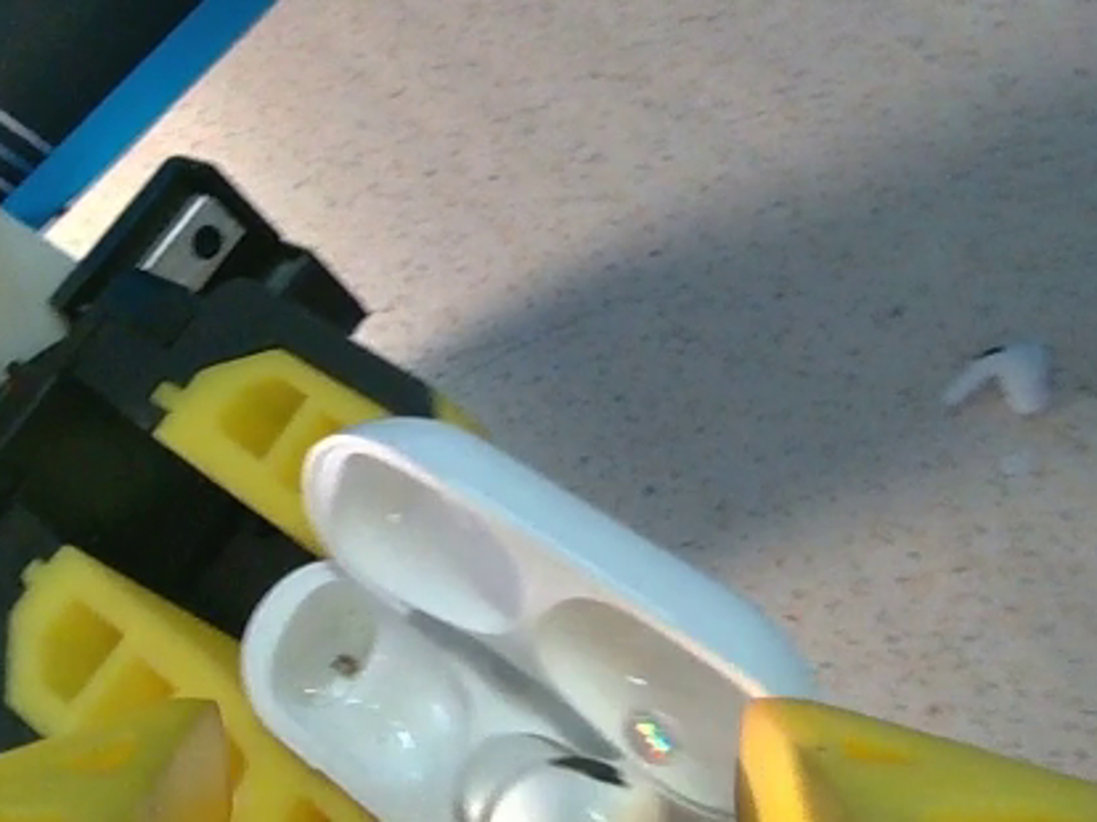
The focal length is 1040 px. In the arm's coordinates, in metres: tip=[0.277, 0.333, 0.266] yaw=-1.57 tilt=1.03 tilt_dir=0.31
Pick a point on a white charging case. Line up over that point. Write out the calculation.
White charging case: at (414, 714)
Going straight down, the gripper lands at: (536, 767)
Error right in the image ~ -0.014 m
Error up in the image ~ 0.006 m
Image right, in the arm's axes = (cos(yaw), sin(yaw)) = (cos(-1.57), sin(-1.57)) = (0.001, -1.000)
Image up, in the arm's axes = (-sin(yaw), cos(yaw)) = (1.000, 0.001)
Move = error right * image right + error up * image up = -0.014 * (0.001, -1.000) + 0.006 * (1.000, 0.001) = (0.006, 0.014) m
New position = tip + move = (0.277, 0.333) + (0.006, 0.014) = (0.283, 0.347) m
Distance to move = sqrt(0.006**2 + 0.014**2) = 0.015 m
Lined up before moving (within 0.02 m)? 0.015 < 0.02, so yes
